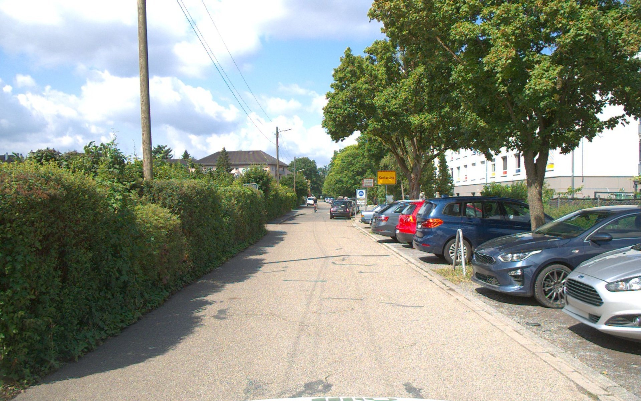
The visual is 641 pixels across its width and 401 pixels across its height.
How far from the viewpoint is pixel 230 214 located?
14588 mm

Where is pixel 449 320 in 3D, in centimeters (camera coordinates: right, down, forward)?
(158, 151, 691)

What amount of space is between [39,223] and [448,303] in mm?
5729

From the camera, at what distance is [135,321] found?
21.4 ft

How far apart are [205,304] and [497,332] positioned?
407 centimetres

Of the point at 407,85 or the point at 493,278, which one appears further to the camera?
the point at 407,85

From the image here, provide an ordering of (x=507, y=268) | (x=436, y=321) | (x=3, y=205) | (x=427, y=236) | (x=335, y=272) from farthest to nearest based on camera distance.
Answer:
1. (x=427, y=236)
2. (x=335, y=272)
3. (x=507, y=268)
4. (x=436, y=321)
5. (x=3, y=205)

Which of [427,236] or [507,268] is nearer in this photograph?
[507,268]

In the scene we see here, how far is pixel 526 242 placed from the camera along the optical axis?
8.39m

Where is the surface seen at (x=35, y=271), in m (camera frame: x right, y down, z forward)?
(-2.39, 0.59, 4.45)

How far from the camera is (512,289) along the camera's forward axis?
8.05 metres

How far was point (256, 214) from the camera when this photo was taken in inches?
797

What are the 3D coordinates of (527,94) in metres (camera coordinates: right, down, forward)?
(3.32, -1.62, 8.86)

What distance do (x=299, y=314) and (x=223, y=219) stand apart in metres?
6.83

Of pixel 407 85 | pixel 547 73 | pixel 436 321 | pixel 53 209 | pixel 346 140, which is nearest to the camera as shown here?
pixel 53 209

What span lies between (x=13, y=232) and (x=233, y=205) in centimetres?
1097

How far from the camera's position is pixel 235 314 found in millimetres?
7295

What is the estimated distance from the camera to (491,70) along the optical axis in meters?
9.26

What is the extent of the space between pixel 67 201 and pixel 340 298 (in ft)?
15.1

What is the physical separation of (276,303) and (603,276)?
4414 mm

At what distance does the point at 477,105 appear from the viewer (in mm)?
10907

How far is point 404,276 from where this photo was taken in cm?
1095

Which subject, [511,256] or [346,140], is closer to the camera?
[511,256]
